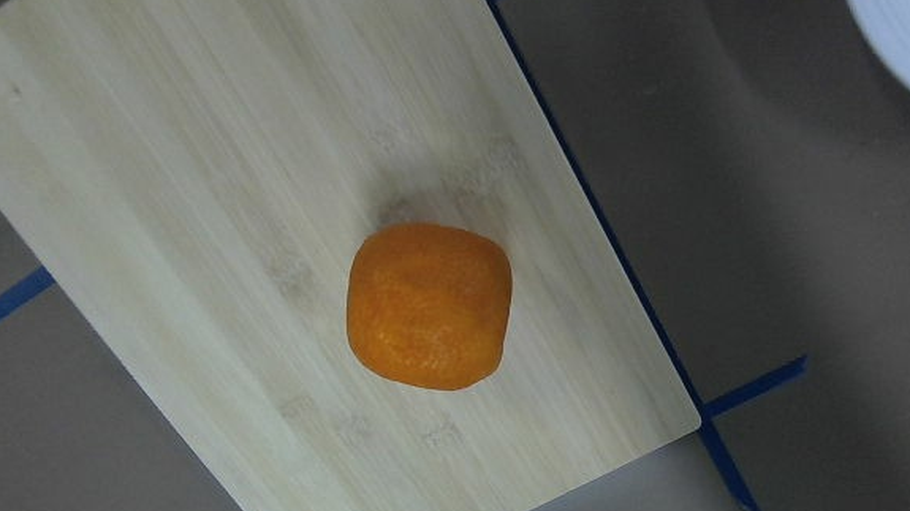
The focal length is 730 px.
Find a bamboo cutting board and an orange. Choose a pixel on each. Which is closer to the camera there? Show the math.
Bamboo cutting board: at (200, 143), depth ≈ 29.6 cm
Orange: at (429, 295), depth ≈ 25.8 cm
Depths: 25.8 < 29.6
Closer: orange
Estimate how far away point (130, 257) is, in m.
0.315
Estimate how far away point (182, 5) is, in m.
0.276
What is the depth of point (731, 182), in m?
0.312
